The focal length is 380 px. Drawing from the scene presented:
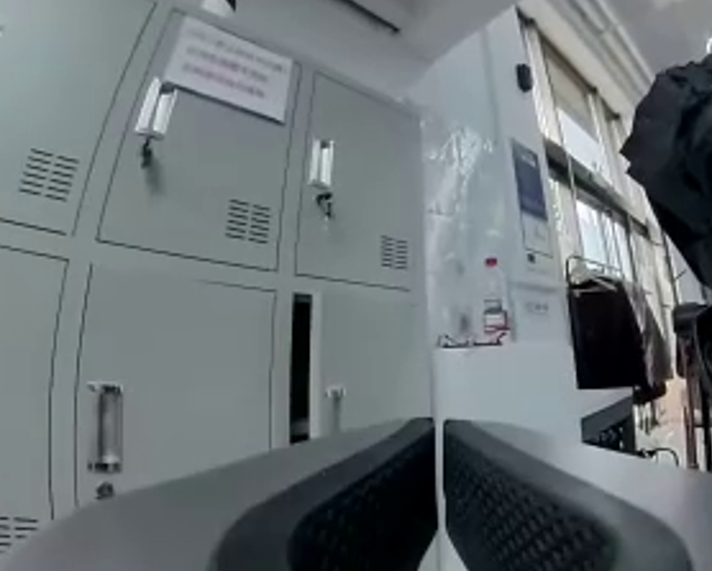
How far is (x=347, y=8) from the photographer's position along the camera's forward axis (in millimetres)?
1427

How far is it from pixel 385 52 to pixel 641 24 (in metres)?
5.15

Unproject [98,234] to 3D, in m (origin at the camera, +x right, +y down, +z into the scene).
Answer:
(-0.347, -0.059, 0.489)

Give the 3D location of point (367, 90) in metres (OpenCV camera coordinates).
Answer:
(0.014, -0.432, 0.797)

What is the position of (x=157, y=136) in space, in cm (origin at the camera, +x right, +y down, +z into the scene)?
(-30.6, -21.3, 54.3)

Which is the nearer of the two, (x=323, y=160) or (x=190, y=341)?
(x=190, y=341)

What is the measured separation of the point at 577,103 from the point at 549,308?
3.55 m

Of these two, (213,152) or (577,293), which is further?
(577,293)

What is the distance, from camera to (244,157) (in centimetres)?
62.0

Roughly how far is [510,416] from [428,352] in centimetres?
25.4

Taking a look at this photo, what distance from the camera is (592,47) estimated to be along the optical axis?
3859 mm

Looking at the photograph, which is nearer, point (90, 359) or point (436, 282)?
point (90, 359)

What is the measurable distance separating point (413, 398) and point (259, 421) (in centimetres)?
29.7

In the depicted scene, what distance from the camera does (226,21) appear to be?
62.2cm

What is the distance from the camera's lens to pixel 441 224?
984mm

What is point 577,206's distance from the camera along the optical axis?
3138 millimetres

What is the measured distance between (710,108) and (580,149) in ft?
14.03

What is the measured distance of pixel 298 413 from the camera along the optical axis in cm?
60.8

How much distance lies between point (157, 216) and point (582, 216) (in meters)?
3.68

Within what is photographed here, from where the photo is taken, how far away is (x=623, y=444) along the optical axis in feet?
4.80

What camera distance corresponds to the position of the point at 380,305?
725 millimetres

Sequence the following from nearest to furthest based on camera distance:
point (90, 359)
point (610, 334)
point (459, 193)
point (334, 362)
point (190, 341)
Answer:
point (90, 359)
point (190, 341)
point (334, 362)
point (459, 193)
point (610, 334)

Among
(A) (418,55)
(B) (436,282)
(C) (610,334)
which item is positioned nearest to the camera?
(B) (436,282)
